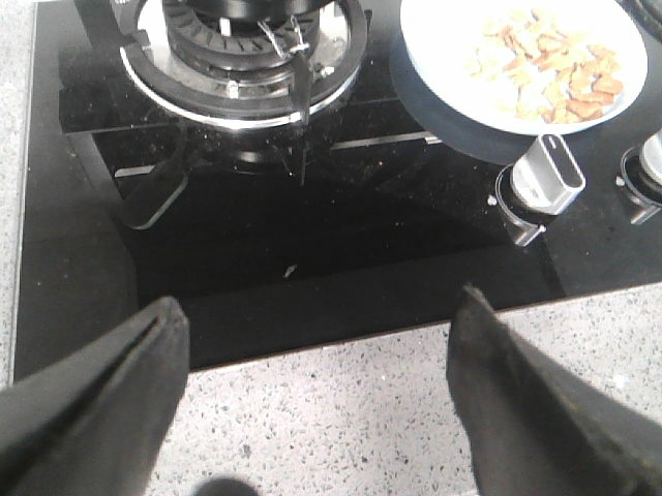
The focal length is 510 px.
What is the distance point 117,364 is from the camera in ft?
0.269

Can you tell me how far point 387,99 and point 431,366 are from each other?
192 mm

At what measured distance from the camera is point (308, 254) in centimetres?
30.3

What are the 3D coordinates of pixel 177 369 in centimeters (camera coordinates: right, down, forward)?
(-3.2, 3.0, 10.6)

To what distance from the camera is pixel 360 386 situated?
0.271 meters

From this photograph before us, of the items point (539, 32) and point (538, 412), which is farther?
point (539, 32)

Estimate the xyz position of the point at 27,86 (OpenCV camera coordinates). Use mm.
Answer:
(-209, -95, 351)

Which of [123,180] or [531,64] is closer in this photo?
[123,180]

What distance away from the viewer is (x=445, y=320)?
11.46 inches

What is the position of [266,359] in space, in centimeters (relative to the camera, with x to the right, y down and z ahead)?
(-3.5, 7.2, 27.4)

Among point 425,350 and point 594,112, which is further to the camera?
point 594,112

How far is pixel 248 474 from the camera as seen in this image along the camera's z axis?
246mm

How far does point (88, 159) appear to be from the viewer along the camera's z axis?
12.71 inches

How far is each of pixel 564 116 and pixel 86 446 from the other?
0.359m

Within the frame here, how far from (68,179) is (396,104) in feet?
0.734

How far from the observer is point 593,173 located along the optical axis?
1.152 ft

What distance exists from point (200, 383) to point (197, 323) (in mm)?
32

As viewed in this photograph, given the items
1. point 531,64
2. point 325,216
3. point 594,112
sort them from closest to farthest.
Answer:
point 325,216, point 594,112, point 531,64

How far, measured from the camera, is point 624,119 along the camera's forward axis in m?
0.378

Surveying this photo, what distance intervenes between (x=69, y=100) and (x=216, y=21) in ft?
0.369

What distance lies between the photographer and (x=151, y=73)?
342 mm

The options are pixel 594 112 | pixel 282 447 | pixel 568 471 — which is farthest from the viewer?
pixel 594 112

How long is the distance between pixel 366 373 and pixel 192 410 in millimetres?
91
